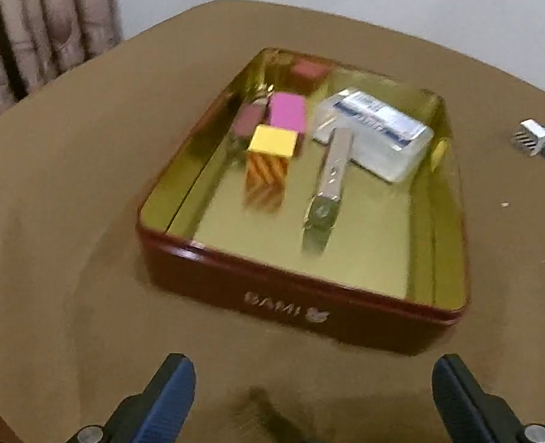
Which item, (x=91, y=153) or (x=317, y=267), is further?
(x=91, y=153)

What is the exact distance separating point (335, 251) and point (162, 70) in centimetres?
28.4

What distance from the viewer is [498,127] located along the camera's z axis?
1.204 ft

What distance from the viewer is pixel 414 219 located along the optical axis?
0.839ft

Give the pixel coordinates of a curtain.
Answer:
(15, 2)

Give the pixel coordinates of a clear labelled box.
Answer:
(372, 135)

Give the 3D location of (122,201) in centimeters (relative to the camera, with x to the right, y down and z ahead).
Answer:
(-10.3, -1.5, 23.9)

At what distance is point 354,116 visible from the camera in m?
0.278

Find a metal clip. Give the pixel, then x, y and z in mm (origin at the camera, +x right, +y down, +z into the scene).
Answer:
[331, 178], at (37, -27, 232)

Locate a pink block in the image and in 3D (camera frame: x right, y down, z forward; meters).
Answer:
[287, 112], at (0.011, -0.091, 0.300)

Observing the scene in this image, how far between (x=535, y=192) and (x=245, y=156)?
0.273 metres

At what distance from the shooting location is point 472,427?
68 mm

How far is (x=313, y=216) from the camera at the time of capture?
0.783 ft

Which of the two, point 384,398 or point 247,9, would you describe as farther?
point 247,9

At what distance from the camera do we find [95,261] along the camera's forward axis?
21.3cm

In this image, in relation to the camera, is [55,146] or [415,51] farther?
[415,51]

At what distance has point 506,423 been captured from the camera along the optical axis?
0.206 feet

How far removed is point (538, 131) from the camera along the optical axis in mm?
321

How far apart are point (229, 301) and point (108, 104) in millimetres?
241

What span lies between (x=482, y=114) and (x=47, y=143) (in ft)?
1.498

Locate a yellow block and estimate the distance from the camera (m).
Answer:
(274, 140), 0.250 m

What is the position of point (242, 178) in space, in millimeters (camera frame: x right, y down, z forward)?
(-22, -31, 268)
